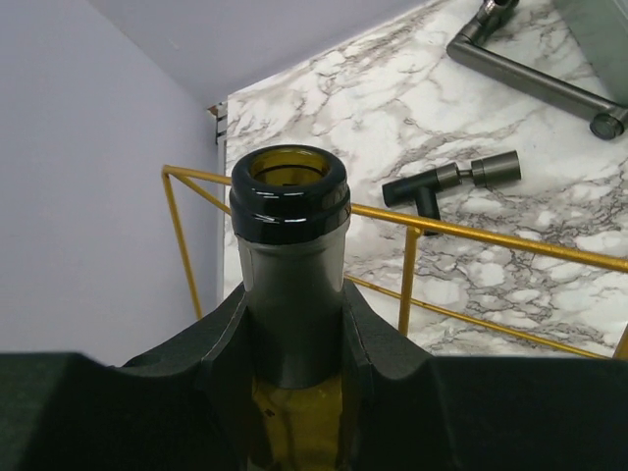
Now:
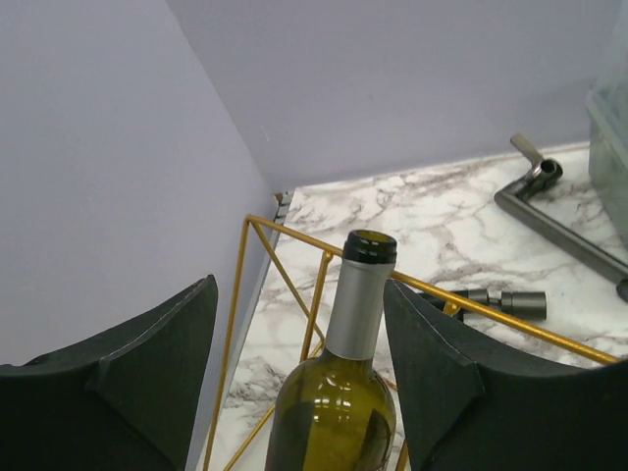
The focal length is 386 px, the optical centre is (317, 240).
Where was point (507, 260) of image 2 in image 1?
[472, 122]
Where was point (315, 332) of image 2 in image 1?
hidden
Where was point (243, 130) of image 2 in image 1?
[143, 44]
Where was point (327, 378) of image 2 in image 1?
moved
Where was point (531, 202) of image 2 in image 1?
[488, 46]
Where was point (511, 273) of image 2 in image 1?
[478, 136]
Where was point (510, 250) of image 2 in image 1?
[473, 109]
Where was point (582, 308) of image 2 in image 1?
[556, 156]
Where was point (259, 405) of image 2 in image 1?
hidden
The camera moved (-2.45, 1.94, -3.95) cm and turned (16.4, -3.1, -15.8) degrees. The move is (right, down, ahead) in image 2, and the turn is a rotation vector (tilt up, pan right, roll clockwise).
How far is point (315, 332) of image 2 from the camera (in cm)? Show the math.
Same point in image 1: hidden, so can't triangulate
Depth ≈ 45.7 cm
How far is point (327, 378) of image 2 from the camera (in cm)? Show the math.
Same point in image 1: it moved, so can't triangulate
Depth ≈ 21.3 cm
